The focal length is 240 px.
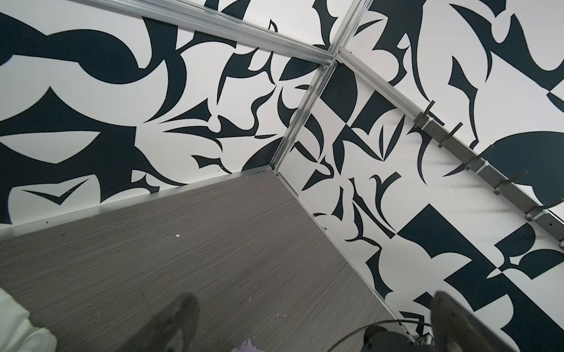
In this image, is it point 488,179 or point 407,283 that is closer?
point 488,179

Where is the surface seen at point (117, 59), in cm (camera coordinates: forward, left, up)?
(41.5, 26.0, 17.5)

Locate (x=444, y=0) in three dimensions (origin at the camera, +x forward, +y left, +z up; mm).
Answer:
(515, -385, 389)

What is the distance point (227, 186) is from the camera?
2.480 ft

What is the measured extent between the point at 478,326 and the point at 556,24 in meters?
0.661

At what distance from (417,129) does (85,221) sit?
0.778 meters

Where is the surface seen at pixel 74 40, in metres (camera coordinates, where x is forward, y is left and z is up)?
(0.369, 0.286, 0.177)

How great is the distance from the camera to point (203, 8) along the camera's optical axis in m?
0.418

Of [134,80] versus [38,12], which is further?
[134,80]

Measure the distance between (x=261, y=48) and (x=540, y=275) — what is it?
0.811 meters

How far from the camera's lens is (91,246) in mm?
505

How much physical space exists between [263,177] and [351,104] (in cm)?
37.6

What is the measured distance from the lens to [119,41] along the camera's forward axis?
0.397 m

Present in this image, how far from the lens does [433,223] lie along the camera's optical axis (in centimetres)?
62.1

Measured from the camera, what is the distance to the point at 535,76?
43.3cm

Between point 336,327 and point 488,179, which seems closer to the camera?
point 488,179

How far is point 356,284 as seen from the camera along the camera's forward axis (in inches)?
27.89

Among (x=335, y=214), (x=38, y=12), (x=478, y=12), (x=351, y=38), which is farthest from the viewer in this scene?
(x=335, y=214)

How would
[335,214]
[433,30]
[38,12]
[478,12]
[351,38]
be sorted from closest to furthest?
1. [38,12]
2. [478,12]
3. [433,30]
4. [351,38]
5. [335,214]

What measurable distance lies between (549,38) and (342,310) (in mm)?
729

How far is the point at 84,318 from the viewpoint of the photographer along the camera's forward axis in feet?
1.413

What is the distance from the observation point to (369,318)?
647mm

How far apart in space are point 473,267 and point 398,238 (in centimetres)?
19.3
